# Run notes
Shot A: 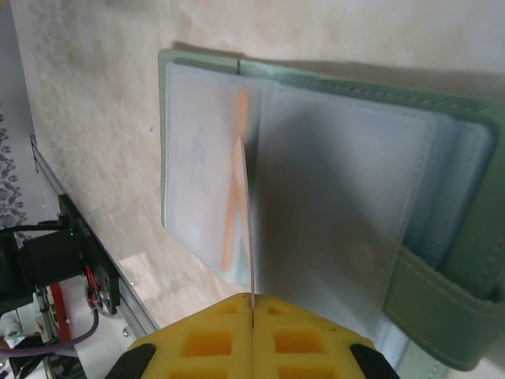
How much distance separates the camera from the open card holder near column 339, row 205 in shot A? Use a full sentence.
The photo places the open card holder near column 339, row 205 in shot A at a depth of 9.5 cm.
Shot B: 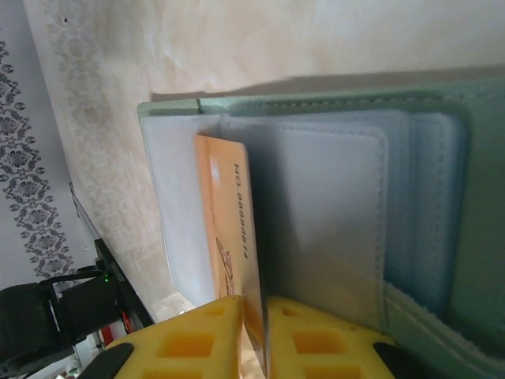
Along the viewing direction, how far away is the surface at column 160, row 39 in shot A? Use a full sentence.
The surface at column 160, row 39 in shot A appears at a camera distance of 16.6 cm.
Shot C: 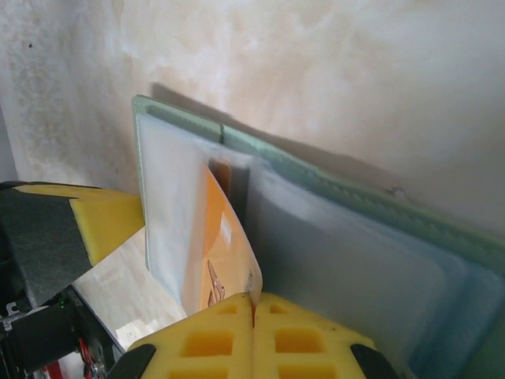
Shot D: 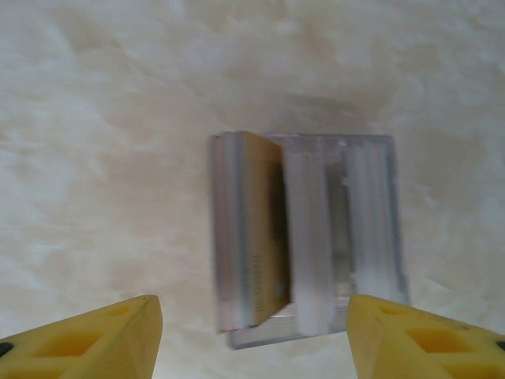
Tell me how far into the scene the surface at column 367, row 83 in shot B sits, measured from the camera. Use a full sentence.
The estimated depth of the surface at column 367, row 83 in shot B from the camera is 6.4 cm.
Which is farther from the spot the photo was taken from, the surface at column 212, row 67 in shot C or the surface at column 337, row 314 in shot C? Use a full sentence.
Between the surface at column 212, row 67 in shot C and the surface at column 337, row 314 in shot C, the greater distance from the camera belongs to the surface at column 212, row 67 in shot C.
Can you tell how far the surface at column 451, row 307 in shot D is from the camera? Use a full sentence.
Along the camera's viewing axis, the surface at column 451, row 307 in shot D is 21.7 cm out.
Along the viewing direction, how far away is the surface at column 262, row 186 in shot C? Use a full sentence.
The z-distance from the camera to the surface at column 262, row 186 in shot C is 10.6 cm.
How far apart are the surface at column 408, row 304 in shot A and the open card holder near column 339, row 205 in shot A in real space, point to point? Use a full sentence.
The vector from the surface at column 408, row 304 in shot A to the open card holder near column 339, row 205 in shot A has a length of 3.3 cm.
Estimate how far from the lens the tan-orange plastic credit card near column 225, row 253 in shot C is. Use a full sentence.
Measured from the camera, the tan-orange plastic credit card near column 225, row 253 in shot C is 11.1 cm away.
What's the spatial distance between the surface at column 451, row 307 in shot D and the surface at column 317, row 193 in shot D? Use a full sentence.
The surface at column 317, row 193 in shot D lies at a distance from the surface at column 451, row 307 in shot D of about 14.7 cm.
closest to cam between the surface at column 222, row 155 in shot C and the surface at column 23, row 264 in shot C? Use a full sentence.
For the surface at column 222, row 155 in shot C versus the surface at column 23, row 264 in shot C, closer to the camera is the surface at column 222, row 155 in shot C.
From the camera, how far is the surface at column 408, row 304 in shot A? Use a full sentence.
The distance from the camera to the surface at column 408, row 304 in shot A comes out to 8.1 cm.
